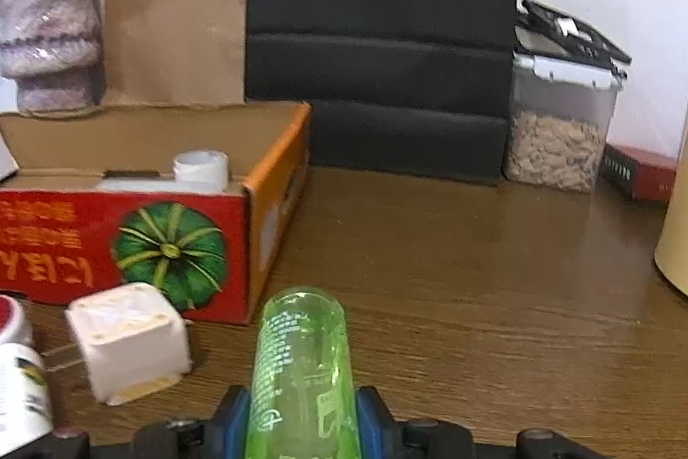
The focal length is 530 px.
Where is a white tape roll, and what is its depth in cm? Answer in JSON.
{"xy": [200, 172], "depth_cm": 41.8}
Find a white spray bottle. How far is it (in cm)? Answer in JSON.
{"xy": [11, 400], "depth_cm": 16.8}
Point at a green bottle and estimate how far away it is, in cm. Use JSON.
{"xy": [301, 400], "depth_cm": 12.3}
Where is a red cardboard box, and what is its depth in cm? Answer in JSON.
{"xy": [46, 252], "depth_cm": 25.6}
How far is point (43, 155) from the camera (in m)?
0.48
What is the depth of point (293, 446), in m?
0.11
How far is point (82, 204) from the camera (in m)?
0.24
